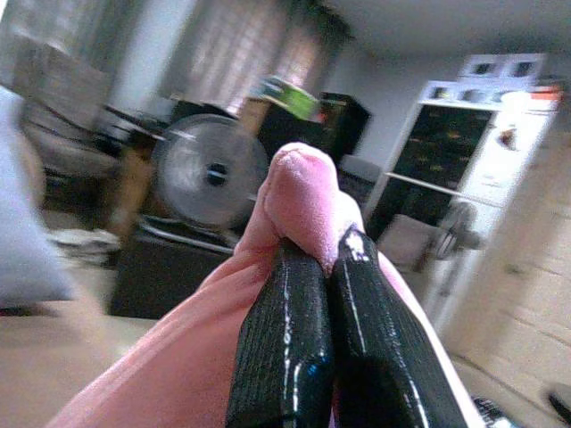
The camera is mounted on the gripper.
[request] Tell me the distance from the camera to the surface at (295, 172).
A) 17 cm B) 8 cm
[reply] B)
[request] I'd like to know which is nearer the camera: the surface at (326, 201) or the surface at (40, 280).
A) the surface at (326, 201) B) the surface at (40, 280)
[reply] A)
[request] Distance of the surface at (201, 331) from the lens?
A) 18 cm B) 68 cm C) 9 cm D) 35 cm
[reply] C)
[request] How far off is the surface at (302, 225) from whoever took this picture?
A) 35 cm B) 21 cm C) 8 cm D) 13 cm
[reply] C)
[request] How far away from the viewer does the surface at (326, 261) sit?
A) 4 cm B) 8 cm C) 5 cm
[reply] B)
[request] I want to know how far the surface at (336, 193) is from the camera.
A) 4 cm B) 2 cm C) 8 cm
[reply] C)
